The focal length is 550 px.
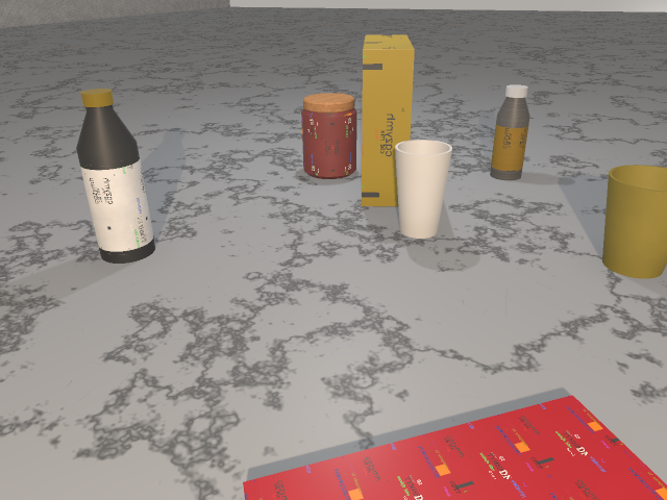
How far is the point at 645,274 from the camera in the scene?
563 mm

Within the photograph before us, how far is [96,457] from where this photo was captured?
36.5 cm

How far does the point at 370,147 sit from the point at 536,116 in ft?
2.14

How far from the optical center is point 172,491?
34.1cm

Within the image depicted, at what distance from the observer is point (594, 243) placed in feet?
2.11

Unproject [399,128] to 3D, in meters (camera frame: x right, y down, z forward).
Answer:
(0.084, -0.155, 0.702)

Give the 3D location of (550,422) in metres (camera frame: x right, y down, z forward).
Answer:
(0.146, 0.116, 0.370)

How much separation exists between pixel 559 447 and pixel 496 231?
0.36 m

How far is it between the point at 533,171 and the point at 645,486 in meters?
0.63

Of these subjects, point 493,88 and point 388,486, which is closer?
point 388,486

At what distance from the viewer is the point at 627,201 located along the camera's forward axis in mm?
537

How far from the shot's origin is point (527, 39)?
2579 millimetres

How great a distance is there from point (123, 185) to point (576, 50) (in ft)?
6.97

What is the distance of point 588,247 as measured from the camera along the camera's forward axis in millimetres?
633

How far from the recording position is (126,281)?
57.6cm

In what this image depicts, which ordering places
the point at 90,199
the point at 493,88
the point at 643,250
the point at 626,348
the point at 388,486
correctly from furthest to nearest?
the point at 493,88 > the point at 90,199 > the point at 643,250 > the point at 626,348 > the point at 388,486

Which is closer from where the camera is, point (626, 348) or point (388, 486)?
point (388, 486)

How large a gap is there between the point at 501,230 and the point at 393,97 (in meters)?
0.21

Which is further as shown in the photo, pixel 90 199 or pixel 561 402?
pixel 90 199

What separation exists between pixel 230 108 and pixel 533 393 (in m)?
1.08

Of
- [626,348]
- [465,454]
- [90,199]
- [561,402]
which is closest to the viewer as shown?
[465,454]

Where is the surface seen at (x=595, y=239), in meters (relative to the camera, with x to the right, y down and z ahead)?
(0.310, -0.013, 0.652)

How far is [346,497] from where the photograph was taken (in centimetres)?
32.0
